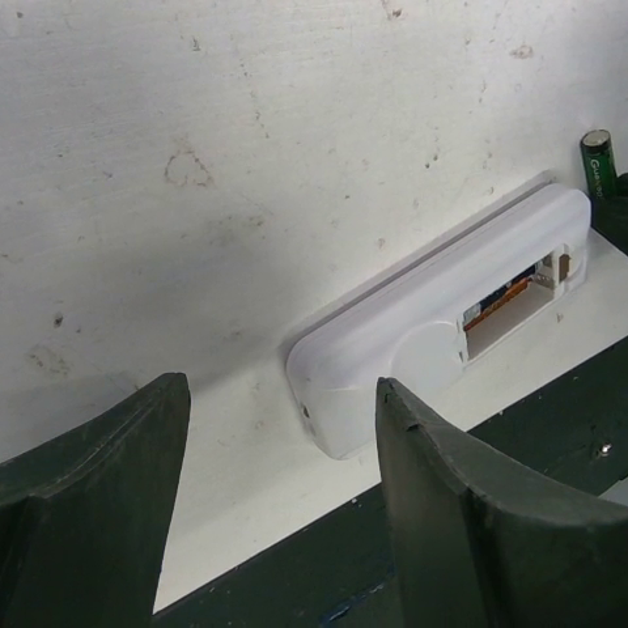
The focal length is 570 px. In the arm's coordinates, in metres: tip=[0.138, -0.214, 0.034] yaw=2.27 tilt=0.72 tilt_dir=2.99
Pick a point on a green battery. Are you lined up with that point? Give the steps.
Green battery: at (598, 160)
Where the gripper would land if lowered vertically: (235, 345)
Error right in the picture ≈ 0.154 m
Error up in the picture ≈ 0.043 m
Picture right, in the arm's axes = (cos(yaw), sin(yaw)) = (cos(2.27), sin(2.27)) = (-0.644, 0.765)
Picture up, in the arm's axes = (-sin(yaw), cos(yaw)) = (-0.765, -0.644)
Move = error right × picture right + error up × picture up = 0.154 × (-0.644, 0.765) + 0.043 × (-0.765, -0.644) = (-0.132, 0.090) m
Target = tip + move = (0.138, -0.214) + (-0.132, 0.090) = (0.006, -0.124) m
Length of the move = √((-0.132)² + 0.090²) = 0.160 m
Lined up (within 0.02 m)? 0.160 ≥ 0.02, so no
